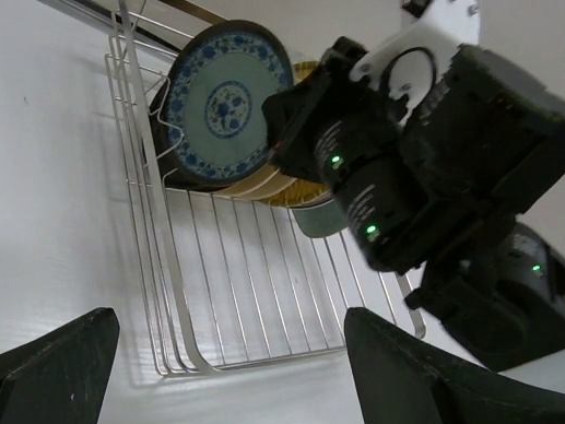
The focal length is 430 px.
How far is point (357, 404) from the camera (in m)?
0.526
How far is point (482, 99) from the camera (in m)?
0.187
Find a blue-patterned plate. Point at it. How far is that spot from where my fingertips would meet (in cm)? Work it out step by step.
Where the fingertips would meet: pixel (228, 315), depth ≈ 14.9 cm
Blue-patterned plate: pixel (236, 65), depth ≈ 39.2 cm
Ahead = object depth − fingertip depth = 39.2 − 14.9 = 24.3 cm
Right of the fingertips ≈ -0.3 cm
Down from the fingertips ≈ -20.4 cm
Total distance = √(ahead² + right² + down²) = √(24.3² + (-0.3)² + (-20.4)²) = 31.7 cm
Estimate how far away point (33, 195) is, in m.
0.384
